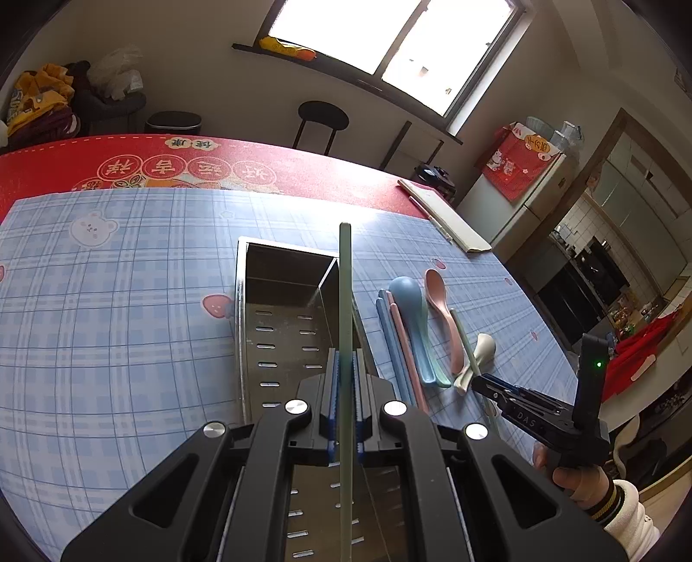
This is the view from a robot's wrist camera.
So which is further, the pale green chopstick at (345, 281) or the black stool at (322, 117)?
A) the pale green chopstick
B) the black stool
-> B
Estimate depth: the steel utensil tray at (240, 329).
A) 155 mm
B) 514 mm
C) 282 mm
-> A
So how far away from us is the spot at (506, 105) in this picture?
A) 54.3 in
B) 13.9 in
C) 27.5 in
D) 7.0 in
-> A
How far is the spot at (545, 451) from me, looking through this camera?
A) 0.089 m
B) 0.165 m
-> B
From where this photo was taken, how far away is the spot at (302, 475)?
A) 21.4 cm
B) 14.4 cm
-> B
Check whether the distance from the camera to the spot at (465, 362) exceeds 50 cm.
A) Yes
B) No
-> B
